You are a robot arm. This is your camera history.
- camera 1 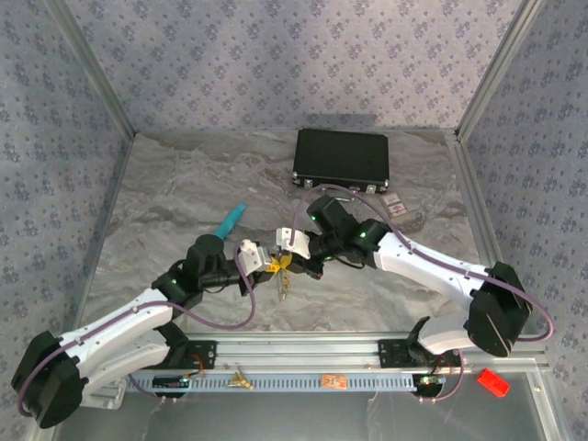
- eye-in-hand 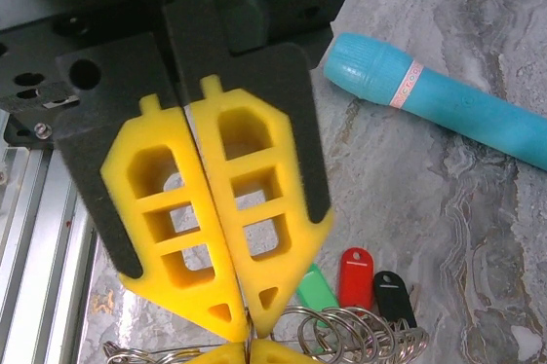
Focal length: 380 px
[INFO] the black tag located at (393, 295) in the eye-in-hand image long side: 35 mm
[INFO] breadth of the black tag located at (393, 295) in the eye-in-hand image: 22 mm
